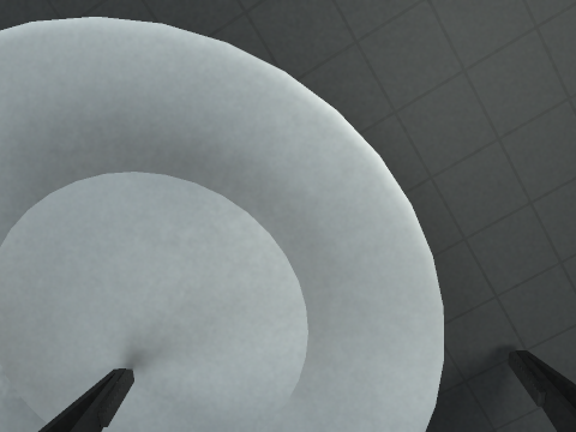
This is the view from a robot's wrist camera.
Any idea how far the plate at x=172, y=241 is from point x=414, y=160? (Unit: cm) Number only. 6.6
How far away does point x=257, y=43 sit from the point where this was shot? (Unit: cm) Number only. 11.3
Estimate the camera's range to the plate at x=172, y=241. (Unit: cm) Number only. 12.3
